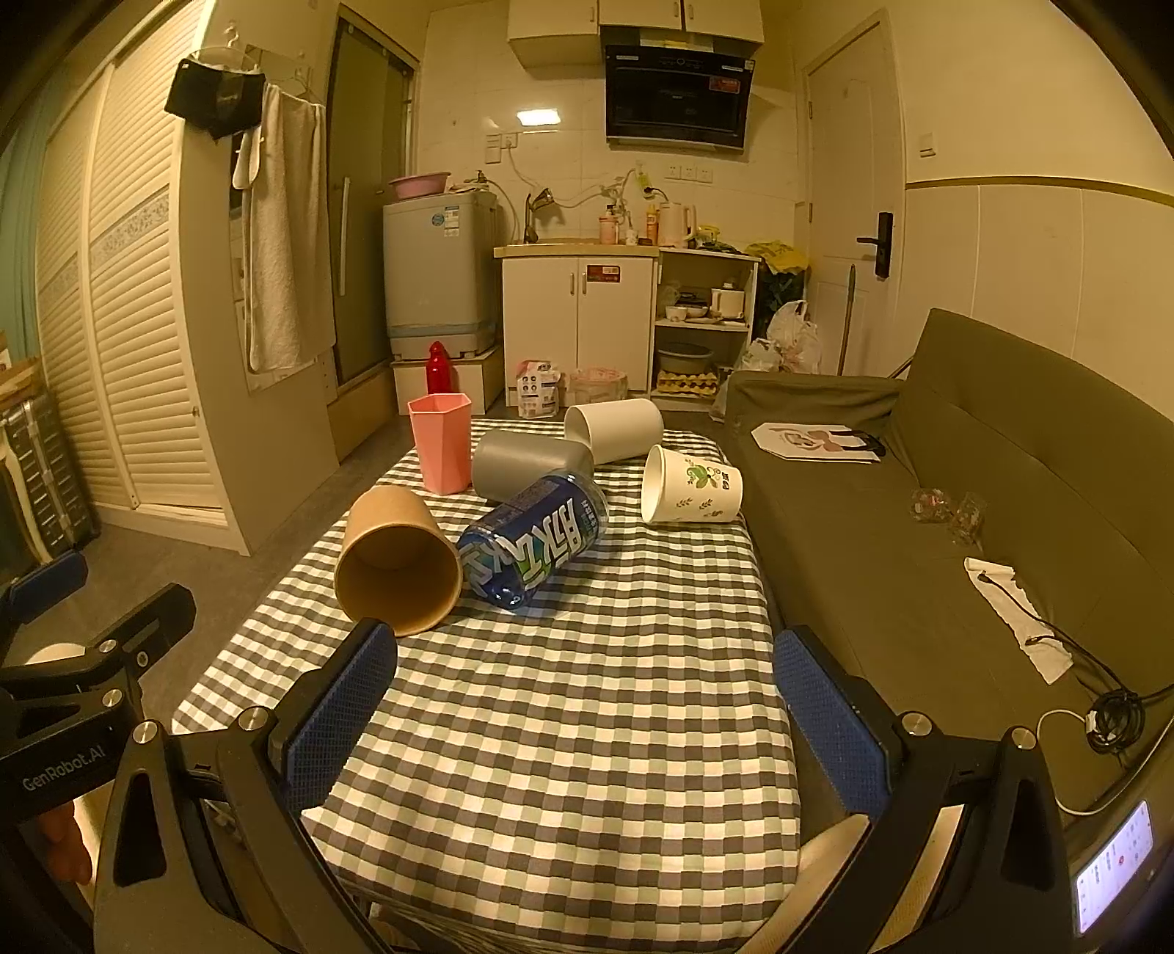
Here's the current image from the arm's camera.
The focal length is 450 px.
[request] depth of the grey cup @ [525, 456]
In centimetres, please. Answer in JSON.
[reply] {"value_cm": 40.9}
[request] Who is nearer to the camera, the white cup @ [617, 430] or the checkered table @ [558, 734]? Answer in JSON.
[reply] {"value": "checkered table"}
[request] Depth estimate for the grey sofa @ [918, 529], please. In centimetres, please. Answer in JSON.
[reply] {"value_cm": 74.8}
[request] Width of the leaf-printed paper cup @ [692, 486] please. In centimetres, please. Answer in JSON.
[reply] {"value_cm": 6.1}
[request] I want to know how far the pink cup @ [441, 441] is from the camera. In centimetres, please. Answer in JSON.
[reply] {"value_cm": 43.0}
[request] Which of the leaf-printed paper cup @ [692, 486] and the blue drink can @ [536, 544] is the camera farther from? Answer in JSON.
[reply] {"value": "leaf-printed paper cup"}
